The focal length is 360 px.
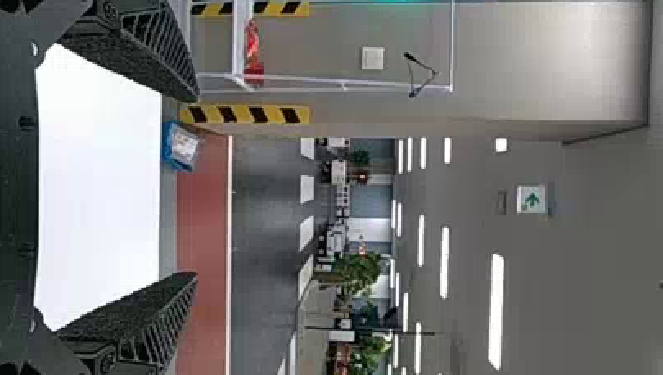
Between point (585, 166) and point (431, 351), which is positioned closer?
point (585, 166)

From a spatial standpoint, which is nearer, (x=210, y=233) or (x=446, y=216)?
(x=210, y=233)

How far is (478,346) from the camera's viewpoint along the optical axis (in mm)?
4502

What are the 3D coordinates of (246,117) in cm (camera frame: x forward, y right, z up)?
(214.2, -51.2, 42.5)

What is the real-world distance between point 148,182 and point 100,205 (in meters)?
0.091

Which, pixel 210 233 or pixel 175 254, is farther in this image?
pixel 210 233

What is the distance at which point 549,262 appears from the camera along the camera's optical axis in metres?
2.907

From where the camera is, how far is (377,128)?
93.01 inches

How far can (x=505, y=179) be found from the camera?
151.10 inches

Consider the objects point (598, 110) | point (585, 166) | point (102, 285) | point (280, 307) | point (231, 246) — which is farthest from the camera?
point (280, 307)

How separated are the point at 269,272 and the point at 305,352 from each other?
3298 millimetres

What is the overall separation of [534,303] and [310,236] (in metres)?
5.389

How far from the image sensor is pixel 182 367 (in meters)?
2.503

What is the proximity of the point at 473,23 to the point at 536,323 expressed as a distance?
2.612 metres

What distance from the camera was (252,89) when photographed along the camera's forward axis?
203.2cm

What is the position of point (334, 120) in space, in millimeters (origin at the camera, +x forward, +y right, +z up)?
(2089, 20, 395)

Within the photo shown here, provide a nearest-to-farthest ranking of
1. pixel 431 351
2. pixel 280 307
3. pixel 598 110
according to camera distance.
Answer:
1. pixel 598 110
2. pixel 280 307
3. pixel 431 351

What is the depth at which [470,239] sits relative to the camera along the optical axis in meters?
4.974

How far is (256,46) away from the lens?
190.6 centimetres

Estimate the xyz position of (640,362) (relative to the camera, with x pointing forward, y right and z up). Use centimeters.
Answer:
(195.6, 173.7, -98.5)

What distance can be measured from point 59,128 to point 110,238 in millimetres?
143

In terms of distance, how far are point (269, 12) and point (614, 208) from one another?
8.007 ft

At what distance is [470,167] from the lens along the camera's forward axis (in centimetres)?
505.0
